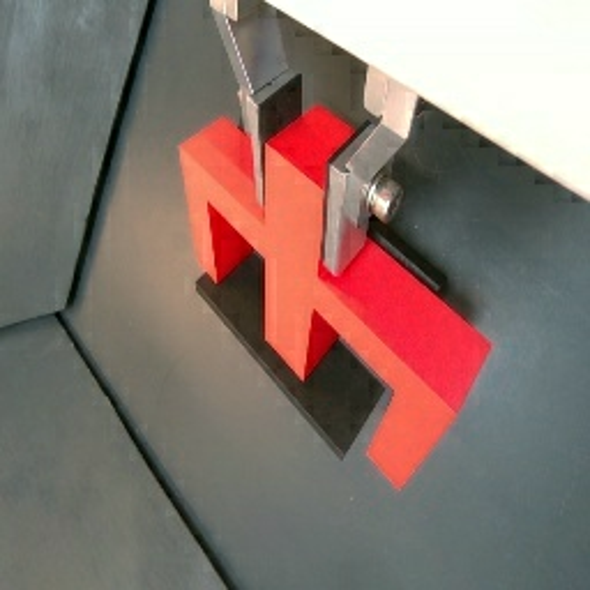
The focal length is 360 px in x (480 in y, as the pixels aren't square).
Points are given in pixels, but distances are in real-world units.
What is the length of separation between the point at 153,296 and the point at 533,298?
0.870 feet

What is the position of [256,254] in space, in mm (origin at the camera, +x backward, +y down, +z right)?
(-243, -20, -21)

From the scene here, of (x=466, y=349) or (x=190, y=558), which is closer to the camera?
(x=466, y=349)

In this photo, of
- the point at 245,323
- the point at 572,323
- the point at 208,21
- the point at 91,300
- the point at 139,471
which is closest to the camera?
the point at 572,323

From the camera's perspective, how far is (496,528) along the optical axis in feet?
0.629

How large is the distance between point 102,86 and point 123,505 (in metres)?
0.255

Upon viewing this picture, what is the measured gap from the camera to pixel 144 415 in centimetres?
31.5

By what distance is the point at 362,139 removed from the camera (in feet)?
0.368

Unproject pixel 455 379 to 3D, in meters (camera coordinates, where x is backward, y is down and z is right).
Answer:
(-0.128, 0.023, 0.060)

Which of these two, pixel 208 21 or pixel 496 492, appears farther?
pixel 208 21

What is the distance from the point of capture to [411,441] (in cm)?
14.8

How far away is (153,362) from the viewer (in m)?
0.306

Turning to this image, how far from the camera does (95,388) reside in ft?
1.087

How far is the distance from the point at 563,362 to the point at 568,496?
5.0 cm

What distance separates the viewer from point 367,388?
20.7 cm

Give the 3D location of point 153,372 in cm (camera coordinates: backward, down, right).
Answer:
(-30.6, 5.0, -11.5)

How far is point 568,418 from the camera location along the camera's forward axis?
0.571 ft

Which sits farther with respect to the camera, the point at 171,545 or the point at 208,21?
the point at 171,545

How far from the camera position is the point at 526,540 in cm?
18.6

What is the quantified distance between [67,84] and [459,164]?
287mm

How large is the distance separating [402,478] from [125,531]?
9.17 inches

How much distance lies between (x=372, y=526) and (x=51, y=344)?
12.46 inches

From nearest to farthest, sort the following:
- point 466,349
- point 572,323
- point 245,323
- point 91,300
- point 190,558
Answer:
1. point 466,349
2. point 572,323
3. point 245,323
4. point 190,558
5. point 91,300
